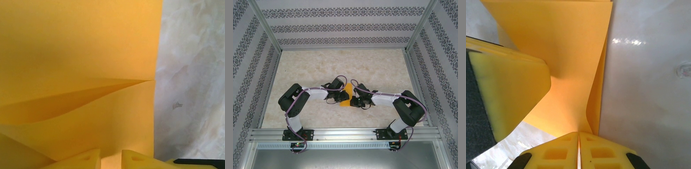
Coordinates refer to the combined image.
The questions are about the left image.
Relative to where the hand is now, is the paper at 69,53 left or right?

left

